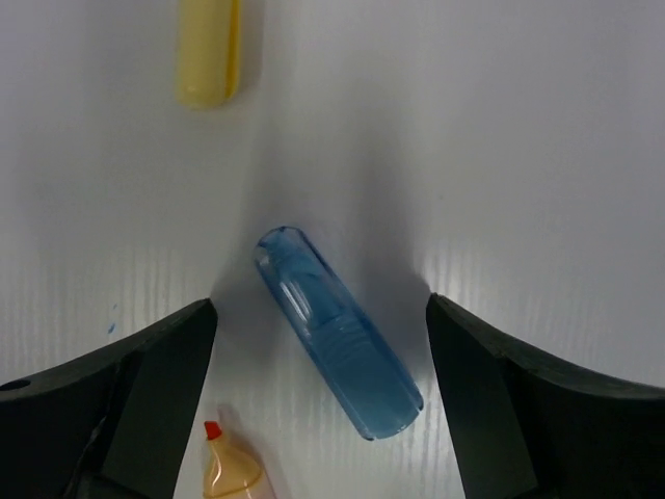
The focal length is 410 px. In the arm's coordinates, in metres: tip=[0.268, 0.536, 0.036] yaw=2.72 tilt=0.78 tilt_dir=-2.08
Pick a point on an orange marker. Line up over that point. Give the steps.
Orange marker: at (234, 475)
Going straight down, the gripper lands at: (320, 305)
Gap right in the picture: about -0.032 m
Gap up in the picture: about -0.061 m
Picture right, in the arm's axes = (cos(yaw), sin(yaw)) = (cos(2.72), sin(2.72)) = (-0.912, 0.409)
Picture up, in the arm's axes = (-sin(yaw), cos(yaw)) = (-0.409, -0.912)
Move = gap right * picture right + gap up * picture up = -0.032 * (-0.912, 0.409) + (-0.061) * (-0.409, -0.912) = (0.054, 0.043) m
Target = tip + move = (0.268, 0.536) + (0.054, 0.043) = (0.322, 0.579) m
Distance to move = sqrt(0.054^2 + 0.043^2) = 0.069 m
Already lined up (within 0.02 m)? 0.069 >= 0.02, so no
